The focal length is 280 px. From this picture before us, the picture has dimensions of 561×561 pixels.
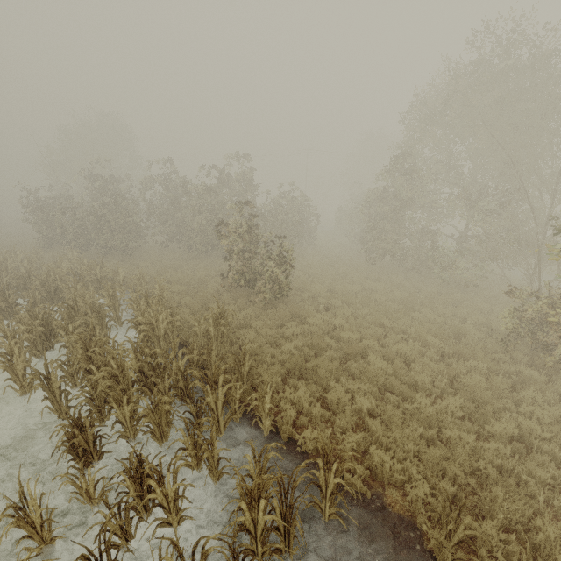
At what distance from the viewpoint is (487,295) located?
14.2 m

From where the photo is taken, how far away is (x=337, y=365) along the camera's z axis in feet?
26.1

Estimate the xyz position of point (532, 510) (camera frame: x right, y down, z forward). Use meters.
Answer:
(4.03, 3.68, 4.49)

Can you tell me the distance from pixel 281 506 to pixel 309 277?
47.3ft

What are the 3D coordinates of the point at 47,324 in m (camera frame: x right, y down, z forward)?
(-7.66, 1.46, 9.23)

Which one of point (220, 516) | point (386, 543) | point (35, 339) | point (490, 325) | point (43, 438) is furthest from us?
point (490, 325)

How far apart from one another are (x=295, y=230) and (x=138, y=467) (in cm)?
1958

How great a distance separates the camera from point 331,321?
1110 cm

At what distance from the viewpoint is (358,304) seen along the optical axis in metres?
12.6

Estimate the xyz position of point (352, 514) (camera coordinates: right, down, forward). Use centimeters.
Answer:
(123, 397, 477)

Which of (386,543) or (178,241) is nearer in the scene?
(386,543)

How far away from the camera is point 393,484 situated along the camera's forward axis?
522cm

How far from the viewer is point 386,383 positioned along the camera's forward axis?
769 centimetres

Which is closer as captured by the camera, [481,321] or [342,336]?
[342,336]

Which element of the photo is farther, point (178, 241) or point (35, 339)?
point (178, 241)

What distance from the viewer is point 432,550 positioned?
14.0 feet

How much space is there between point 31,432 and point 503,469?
33.2 ft

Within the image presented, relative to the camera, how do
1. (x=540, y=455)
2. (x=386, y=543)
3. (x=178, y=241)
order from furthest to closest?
(x=178, y=241) → (x=540, y=455) → (x=386, y=543)

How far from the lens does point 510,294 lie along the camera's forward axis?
9266 millimetres

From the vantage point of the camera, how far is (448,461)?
16.9ft

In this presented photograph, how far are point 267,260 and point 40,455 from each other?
28.3 feet

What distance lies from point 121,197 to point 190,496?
20.7 m

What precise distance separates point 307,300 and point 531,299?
10.3 metres
